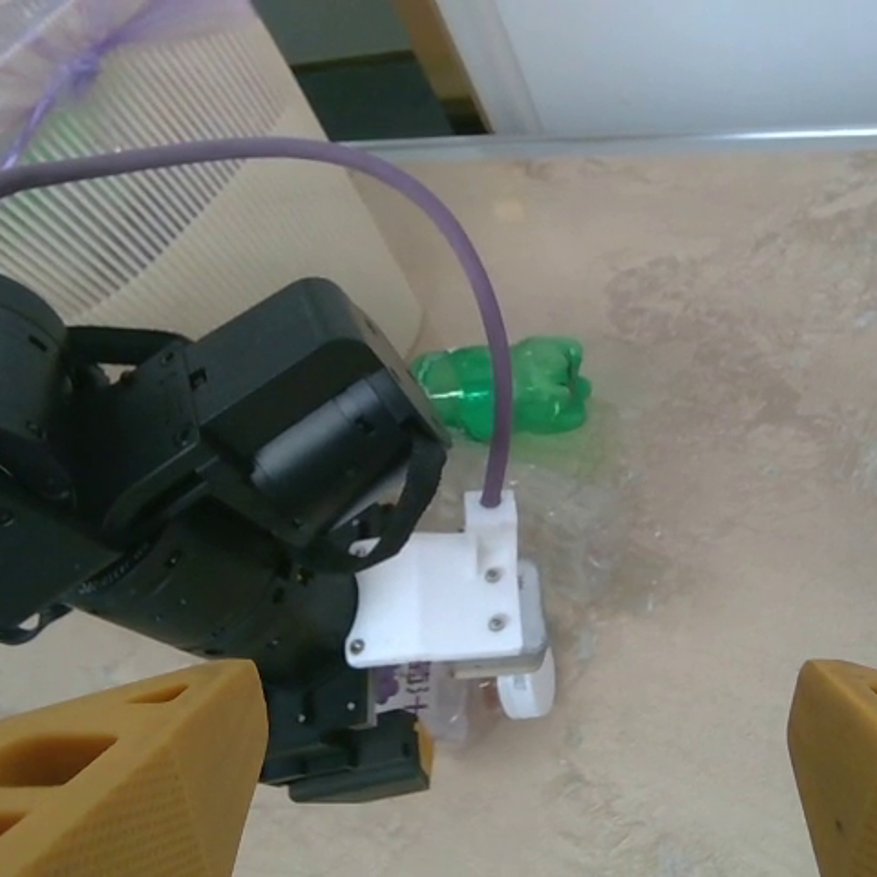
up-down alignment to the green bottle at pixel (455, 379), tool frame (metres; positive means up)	-0.099
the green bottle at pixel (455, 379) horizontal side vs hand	left
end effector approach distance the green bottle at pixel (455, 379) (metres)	0.347
